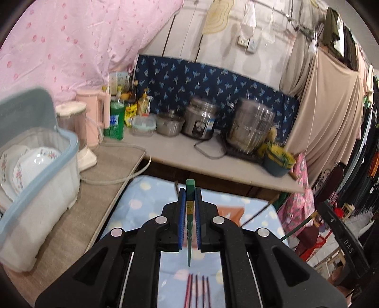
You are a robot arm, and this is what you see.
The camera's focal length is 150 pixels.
**The counter at (189, 151) — depth?**
Around 82.8 cm.

**Camera distance of the steel steamer pot at (252, 126)?**
Roughly 80.5 cm.

**Is it the rice cooker at (201, 123) or the pale blue spotted cloth at (147, 205) that's closer to the camera?**
The pale blue spotted cloth is nearer the lens.

**Find the distance between point (180, 268) and the camera.**
Somewhere near 30.9 cm.

